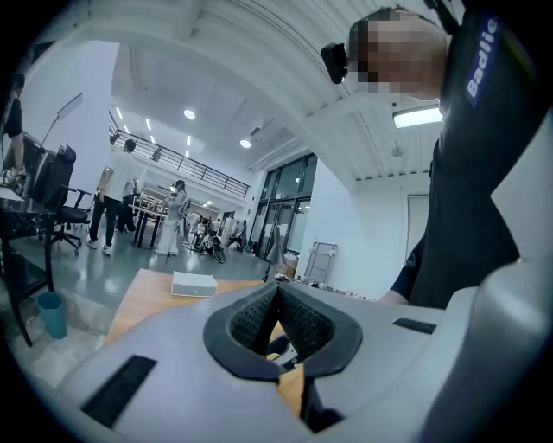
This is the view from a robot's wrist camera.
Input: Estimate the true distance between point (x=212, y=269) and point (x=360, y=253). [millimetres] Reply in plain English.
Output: The distance separating point (x=212, y=269) and point (x=360, y=253) is roughly 3003 mm.
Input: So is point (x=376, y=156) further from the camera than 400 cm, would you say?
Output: No
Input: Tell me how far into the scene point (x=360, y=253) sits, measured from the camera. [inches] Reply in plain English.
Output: Point (x=360, y=253) has a depth from the camera of 90 in.
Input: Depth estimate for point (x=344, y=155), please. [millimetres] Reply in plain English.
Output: Looking through the camera, point (x=344, y=155) is about 2098 mm away.
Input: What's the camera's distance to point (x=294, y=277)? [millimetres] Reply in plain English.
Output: Point (x=294, y=277) appears at a camera distance of 3257 mm.
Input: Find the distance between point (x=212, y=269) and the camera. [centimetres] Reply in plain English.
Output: Point (x=212, y=269) is at a depth of 240 cm.
